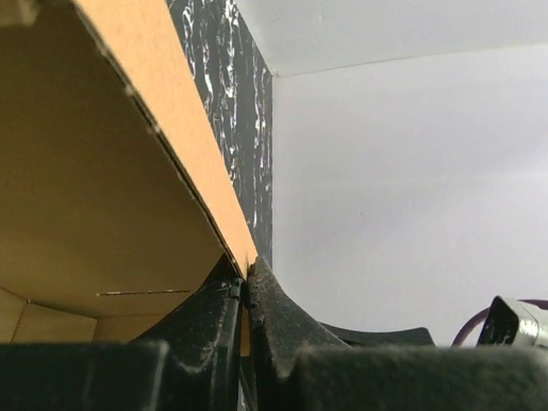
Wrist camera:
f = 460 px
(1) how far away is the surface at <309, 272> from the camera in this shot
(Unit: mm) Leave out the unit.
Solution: 828
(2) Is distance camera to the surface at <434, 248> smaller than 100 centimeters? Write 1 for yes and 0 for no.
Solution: 1
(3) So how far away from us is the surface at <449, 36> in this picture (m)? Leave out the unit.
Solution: 0.807
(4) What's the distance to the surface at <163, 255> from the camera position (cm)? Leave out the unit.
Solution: 14.8
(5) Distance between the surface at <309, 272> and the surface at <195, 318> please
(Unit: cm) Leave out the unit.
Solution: 74.7
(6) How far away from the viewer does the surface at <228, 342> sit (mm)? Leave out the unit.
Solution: 81
